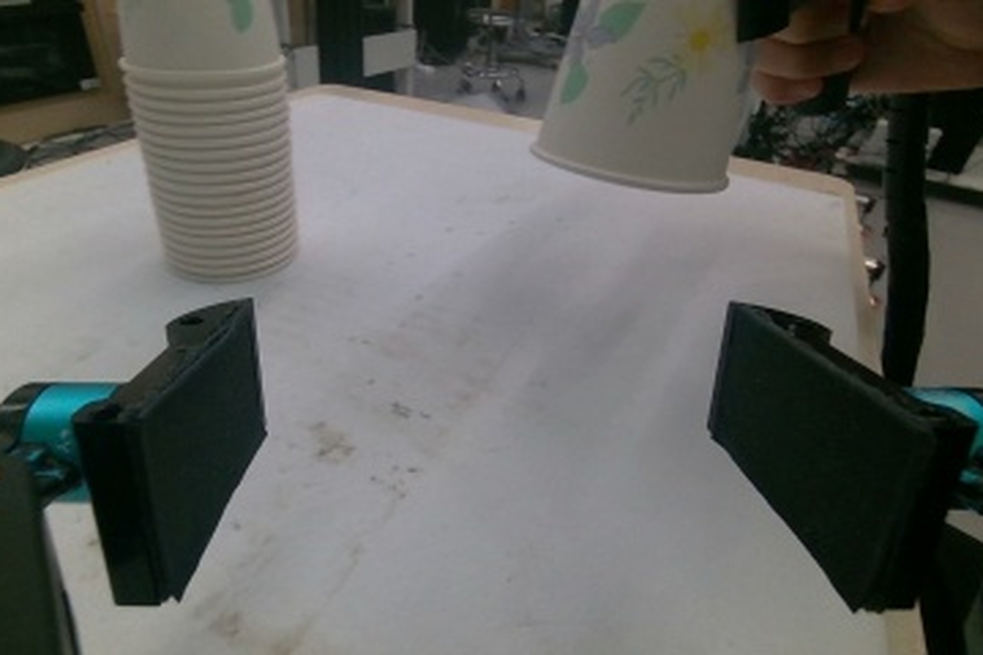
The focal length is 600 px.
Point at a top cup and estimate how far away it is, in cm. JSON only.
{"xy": [181, 34], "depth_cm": 24.2}
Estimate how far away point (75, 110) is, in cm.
240.0
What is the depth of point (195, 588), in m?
0.167
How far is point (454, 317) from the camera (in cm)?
28.6
